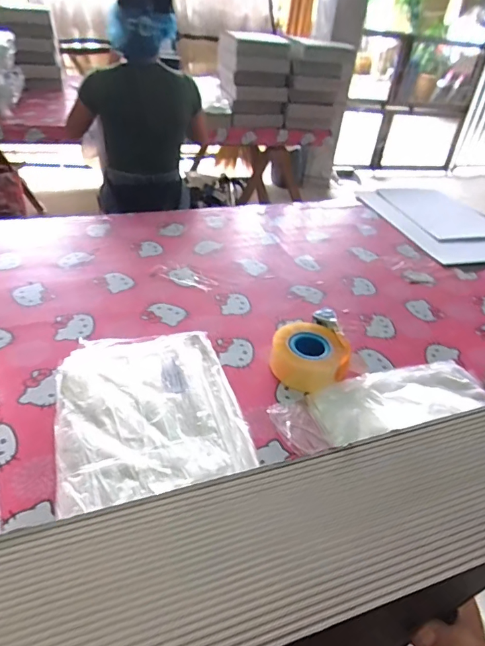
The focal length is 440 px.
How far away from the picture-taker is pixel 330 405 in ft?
2.309

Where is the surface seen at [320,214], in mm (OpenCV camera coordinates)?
(248, -344, 1391)

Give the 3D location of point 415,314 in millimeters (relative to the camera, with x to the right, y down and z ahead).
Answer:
(374, -18, 949)

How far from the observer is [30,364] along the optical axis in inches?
28.70

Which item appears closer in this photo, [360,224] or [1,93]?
[360,224]

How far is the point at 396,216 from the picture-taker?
148.4cm

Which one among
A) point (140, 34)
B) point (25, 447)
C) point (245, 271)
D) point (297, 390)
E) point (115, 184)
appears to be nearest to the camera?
point (25, 447)

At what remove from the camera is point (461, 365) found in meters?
0.830

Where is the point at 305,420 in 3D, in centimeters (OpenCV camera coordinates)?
(9.9, 15.2, 68.6)

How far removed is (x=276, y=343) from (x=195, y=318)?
0.189 metres

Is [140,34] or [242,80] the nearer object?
[140,34]

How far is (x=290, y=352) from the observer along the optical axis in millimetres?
740

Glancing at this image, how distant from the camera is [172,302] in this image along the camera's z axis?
2.971 ft

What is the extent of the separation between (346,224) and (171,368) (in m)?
0.849

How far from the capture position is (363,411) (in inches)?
27.37

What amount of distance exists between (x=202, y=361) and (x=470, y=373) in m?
0.490

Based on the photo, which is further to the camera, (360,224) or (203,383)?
(360,224)

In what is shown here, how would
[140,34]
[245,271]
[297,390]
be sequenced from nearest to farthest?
[297,390], [245,271], [140,34]

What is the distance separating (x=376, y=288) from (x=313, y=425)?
1.560 feet

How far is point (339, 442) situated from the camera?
0.660 meters

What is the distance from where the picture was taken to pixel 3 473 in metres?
0.577

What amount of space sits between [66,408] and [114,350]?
13.0cm

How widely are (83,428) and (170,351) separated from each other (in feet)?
0.580
